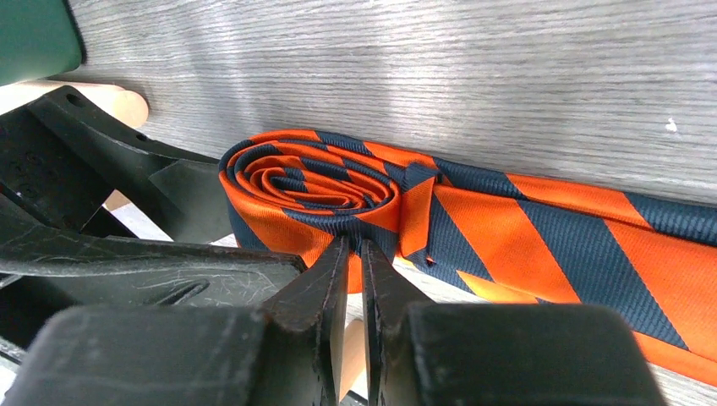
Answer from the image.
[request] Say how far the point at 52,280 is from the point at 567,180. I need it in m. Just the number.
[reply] 0.172
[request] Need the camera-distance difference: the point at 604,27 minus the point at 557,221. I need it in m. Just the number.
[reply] -0.022
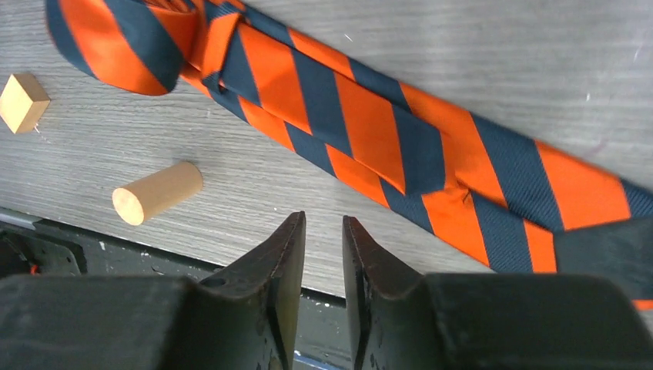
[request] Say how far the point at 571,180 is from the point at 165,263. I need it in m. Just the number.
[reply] 0.288
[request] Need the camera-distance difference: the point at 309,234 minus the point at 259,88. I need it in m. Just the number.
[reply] 0.037
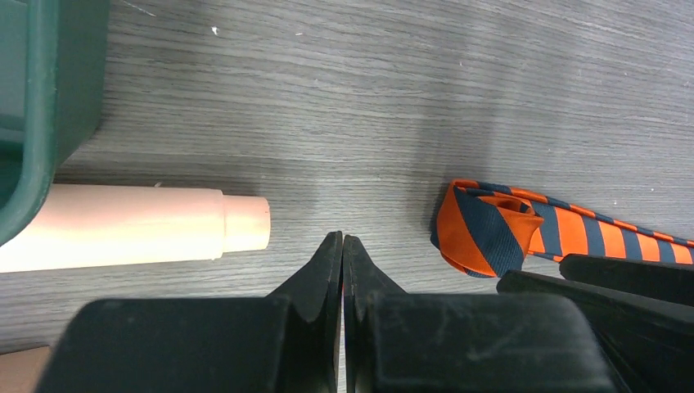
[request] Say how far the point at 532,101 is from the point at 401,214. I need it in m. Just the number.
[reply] 0.112
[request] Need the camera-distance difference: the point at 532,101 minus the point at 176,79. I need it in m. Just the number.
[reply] 0.074
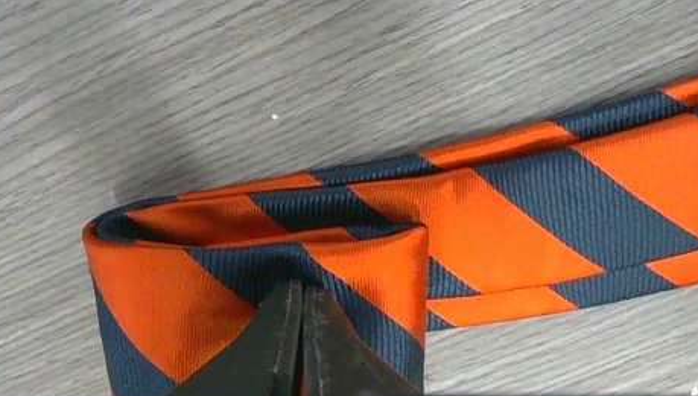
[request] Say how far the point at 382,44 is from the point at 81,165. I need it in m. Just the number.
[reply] 0.080
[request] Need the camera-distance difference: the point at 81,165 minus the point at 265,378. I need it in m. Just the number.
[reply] 0.072
